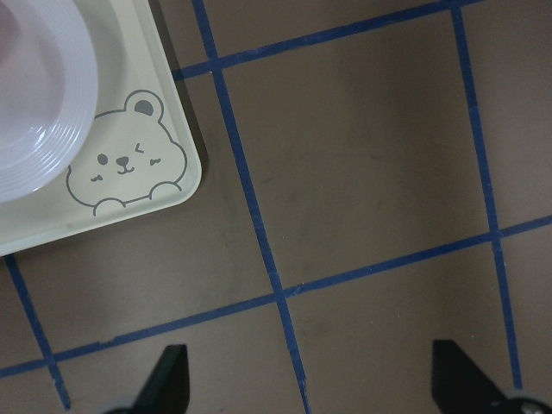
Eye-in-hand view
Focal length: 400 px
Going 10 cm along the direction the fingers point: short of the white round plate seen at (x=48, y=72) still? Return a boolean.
True
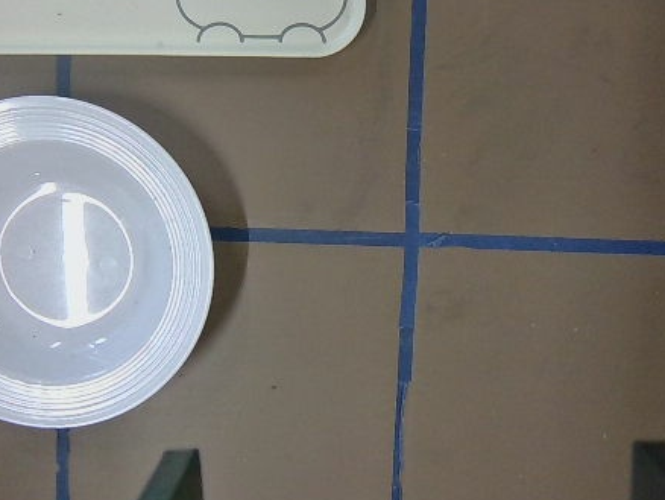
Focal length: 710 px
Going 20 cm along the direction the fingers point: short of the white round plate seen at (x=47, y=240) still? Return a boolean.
True
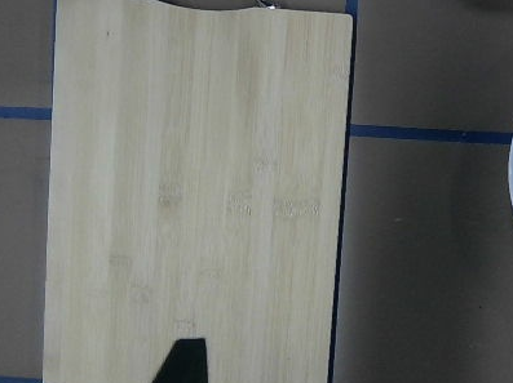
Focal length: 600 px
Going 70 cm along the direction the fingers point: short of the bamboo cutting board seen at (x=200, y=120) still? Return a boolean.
False
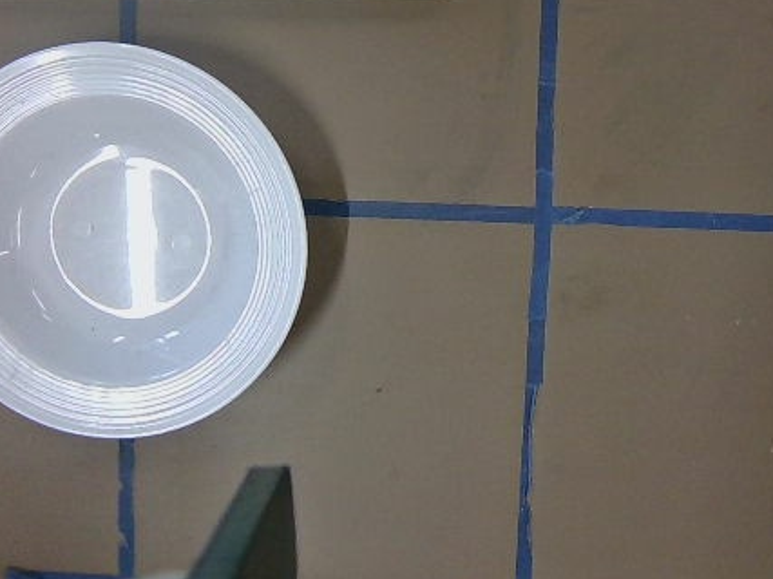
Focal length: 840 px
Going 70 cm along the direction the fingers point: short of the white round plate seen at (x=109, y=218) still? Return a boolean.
False
